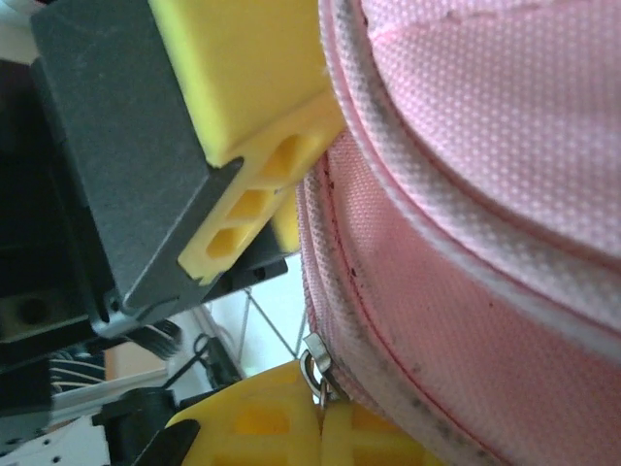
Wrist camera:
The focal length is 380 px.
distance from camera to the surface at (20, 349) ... 0.09 m
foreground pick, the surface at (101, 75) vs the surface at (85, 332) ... The surface at (101, 75)
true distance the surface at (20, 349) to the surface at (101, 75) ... 0.06 m
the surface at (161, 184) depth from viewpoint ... 0.06 m
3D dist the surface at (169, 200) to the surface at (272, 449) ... 0.04 m
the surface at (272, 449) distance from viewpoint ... 0.06 m
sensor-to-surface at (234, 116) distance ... 0.05 m
